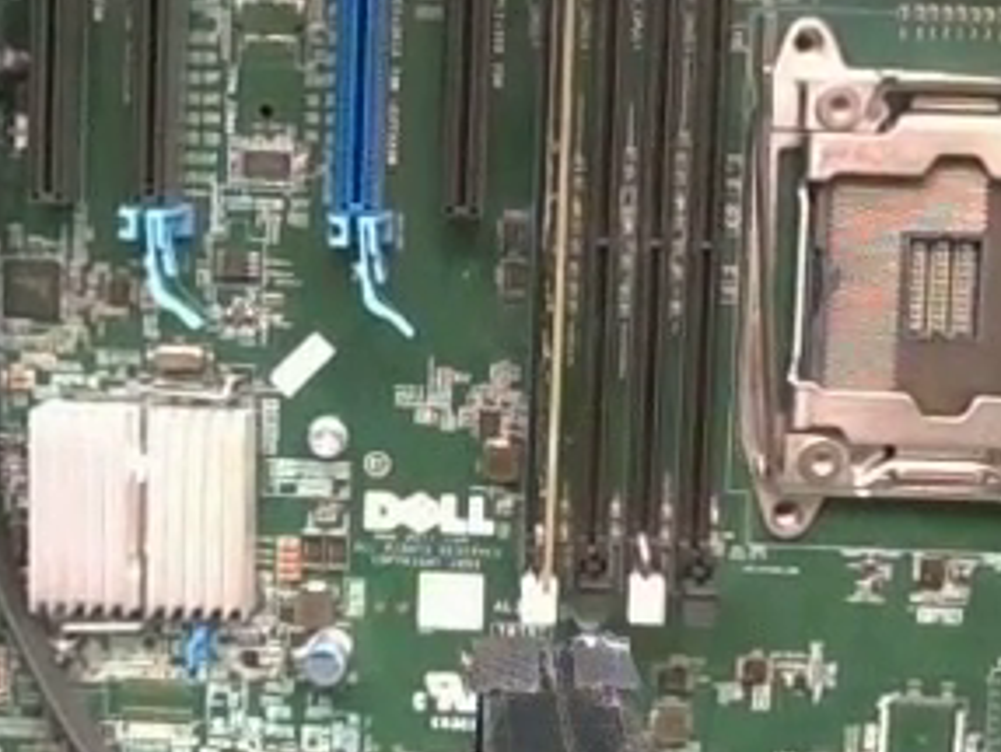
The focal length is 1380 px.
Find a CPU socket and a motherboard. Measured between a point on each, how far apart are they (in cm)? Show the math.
CPU socket: at (939, 285), depth ≈ 27.2 cm
Motherboard: at (253, 61), depth ≈ 27.8 cm
Difference in the image plane ≈ 14.4 cm
Depth difference = 27.8 - 27.2 = 0.6 cm
Straight-line distance = sqrt(difference in the image plane^2 + depth difference^2) = sqrt(14.4^2 + 0.6^2) = 14.4 cm
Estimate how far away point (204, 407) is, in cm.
27.7
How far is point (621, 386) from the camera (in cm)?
27.5
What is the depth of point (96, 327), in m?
0.282
